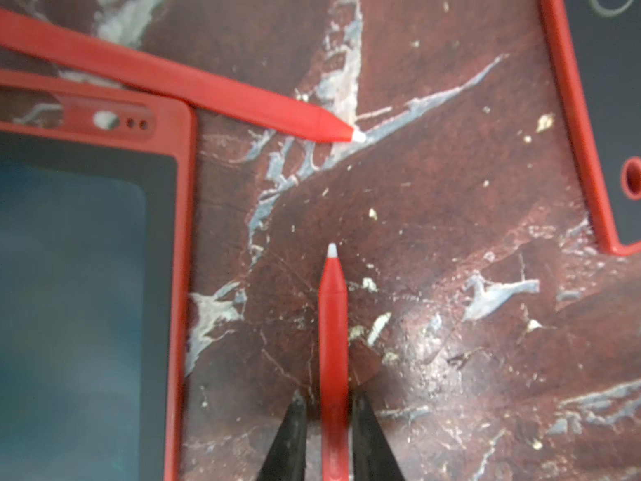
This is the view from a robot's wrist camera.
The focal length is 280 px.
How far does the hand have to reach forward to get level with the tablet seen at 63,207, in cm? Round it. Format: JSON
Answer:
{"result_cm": 2}
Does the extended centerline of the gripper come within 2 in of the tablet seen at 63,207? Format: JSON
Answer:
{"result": false}
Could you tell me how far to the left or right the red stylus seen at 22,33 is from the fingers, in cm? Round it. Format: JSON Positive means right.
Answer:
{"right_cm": -9}
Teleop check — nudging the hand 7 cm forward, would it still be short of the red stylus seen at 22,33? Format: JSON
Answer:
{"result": false}
